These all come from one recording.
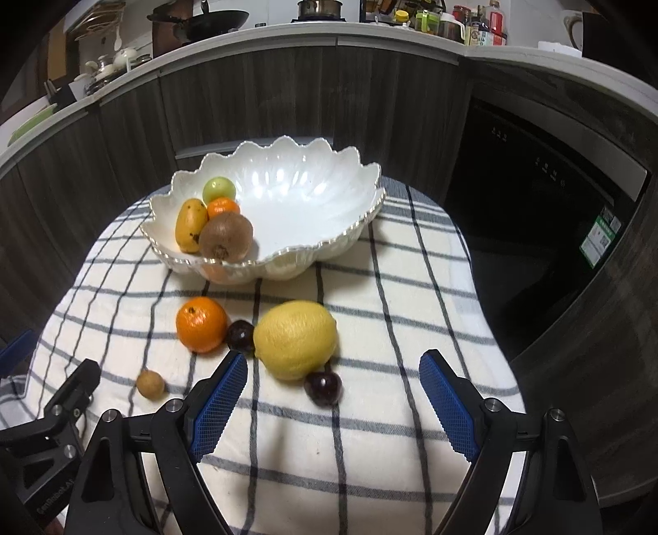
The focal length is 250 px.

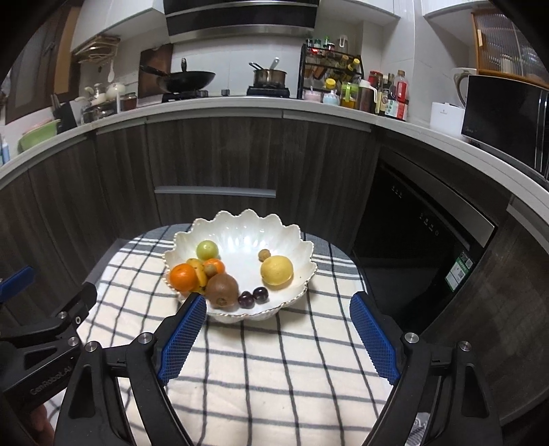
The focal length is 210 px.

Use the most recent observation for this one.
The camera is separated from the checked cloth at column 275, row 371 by 267 millimetres.
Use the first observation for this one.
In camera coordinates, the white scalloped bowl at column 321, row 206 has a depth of 330 millimetres.
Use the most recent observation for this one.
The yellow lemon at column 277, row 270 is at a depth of 369 millimetres.
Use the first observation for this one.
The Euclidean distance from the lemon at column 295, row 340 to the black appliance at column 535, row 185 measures 501 millimetres.
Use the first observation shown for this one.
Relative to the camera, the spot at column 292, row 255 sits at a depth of 182 millimetres.
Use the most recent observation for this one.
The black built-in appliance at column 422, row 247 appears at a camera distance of 478 millimetres.
